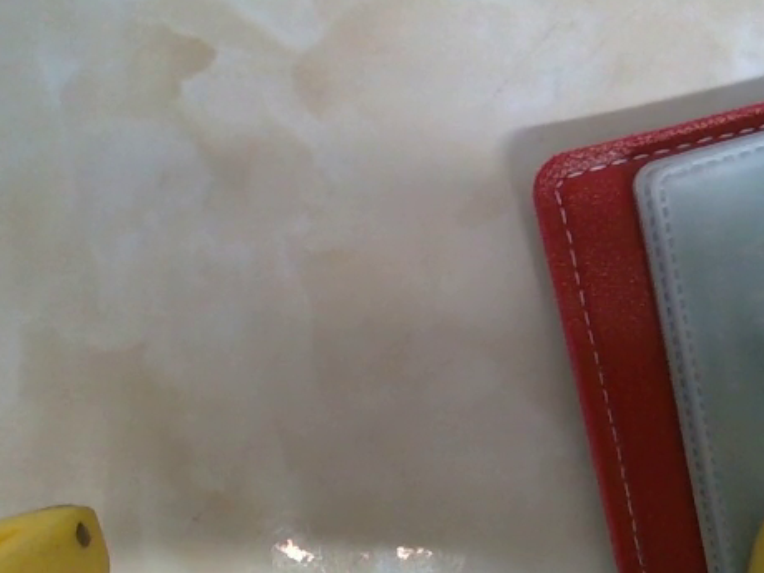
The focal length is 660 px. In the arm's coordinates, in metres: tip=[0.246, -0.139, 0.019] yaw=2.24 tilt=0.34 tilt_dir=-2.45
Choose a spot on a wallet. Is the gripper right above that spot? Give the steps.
Wallet: at (756, 263)
Where the gripper would land: (428, 515)
Gap right in the image ≈ 0.045 m
Gap up in the image ≈ 0.041 m
Image right, in the arm's axes = (cos(yaw), sin(yaw)) = (cos(2.24), sin(2.24)) = (-0.620, 0.784)
Image up, in the arm's axes = (-sin(yaw), cos(yaw)) = (-0.784, -0.620)
Move = gap right * image right + gap up * image up = 0.045 * (-0.620, 0.784) + 0.041 * (-0.784, -0.620) = (-0.060, 0.010) m
Goal = tip + move = (0.246, -0.139) + (-0.060, 0.010) = (0.186, -0.129) m
Length of the move = sqrt((-0.060)^2 + 0.010^2) = 0.061 m
Lined up (within 0.02 m)? 0.061 >= 0.02, so no
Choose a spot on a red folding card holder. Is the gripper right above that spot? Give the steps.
Red folding card holder: at (583, 193)
Where the gripper would land: (428, 515)
Gap right in the image ≈ 0.022 m
Gap up in the image ≈ 0.050 m
Image right, in the arm's axes = (cos(yaw), sin(yaw)) = (cos(2.24), sin(2.24)) = (-0.620, 0.784)
Image up, in the arm's axes = (-sin(yaw), cos(yaw)) = (-0.784, -0.620)
Move = gap right * image right + gap up * image up = 0.022 * (-0.620, 0.784) + 0.050 * (-0.784, -0.620) = (-0.053, -0.014) m
Goal = tip + move = (0.246, -0.139) + (-0.053, -0.014) = (0.193, -0.153) m
Length of the move = sqrt((-0.053)^2 + (-0.014)^2) = 0.055 m
Lined up (within 0.02 m)? 0.055 >= 0.02, so no
